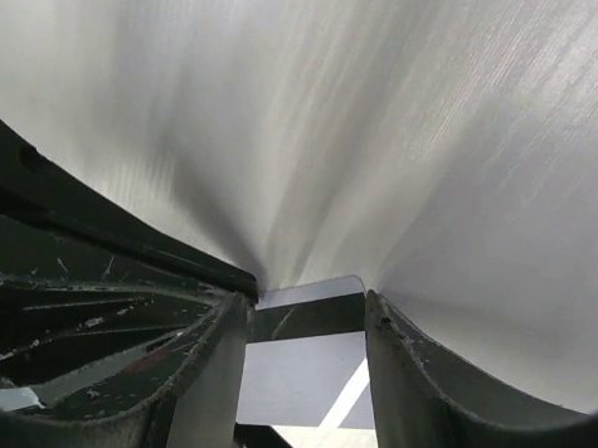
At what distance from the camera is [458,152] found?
123 mm

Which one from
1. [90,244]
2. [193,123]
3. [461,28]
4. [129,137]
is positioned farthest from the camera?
[129,137]

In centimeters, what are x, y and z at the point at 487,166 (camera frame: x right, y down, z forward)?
(4.6, -1.4, 12.0)

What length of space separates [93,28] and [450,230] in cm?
15.3

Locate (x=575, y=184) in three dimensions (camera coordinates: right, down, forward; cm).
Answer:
(6.3, -0.9, 10.9)

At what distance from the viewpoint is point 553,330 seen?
0.396 ft

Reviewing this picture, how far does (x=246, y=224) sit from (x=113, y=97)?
0.076m

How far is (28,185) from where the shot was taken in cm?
12.7

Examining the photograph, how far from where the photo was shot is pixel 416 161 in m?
0.130

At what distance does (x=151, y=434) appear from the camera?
0.199 ft

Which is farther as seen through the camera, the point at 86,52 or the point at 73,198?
the point at 86,52

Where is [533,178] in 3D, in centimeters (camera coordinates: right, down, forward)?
(5.5, -1.1, 11.4)

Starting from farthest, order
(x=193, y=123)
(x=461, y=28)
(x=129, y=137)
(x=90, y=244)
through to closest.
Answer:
(x=129, y=137) → (x=193, y=123) → (x=90, y=244) → (x=461, y=28)

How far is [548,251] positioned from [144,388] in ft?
0.312

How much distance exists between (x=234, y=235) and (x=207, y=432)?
94mm

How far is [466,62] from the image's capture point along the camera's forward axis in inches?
4.57

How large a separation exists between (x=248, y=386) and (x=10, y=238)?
11.2 centimetres

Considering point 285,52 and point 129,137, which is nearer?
point 285,52

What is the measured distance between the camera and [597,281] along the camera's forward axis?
0.112 metres

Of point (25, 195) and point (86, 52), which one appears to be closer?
point (25, 195)

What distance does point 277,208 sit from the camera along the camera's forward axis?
16.3 cm

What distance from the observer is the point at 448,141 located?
124 mm

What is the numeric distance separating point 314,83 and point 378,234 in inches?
1.85
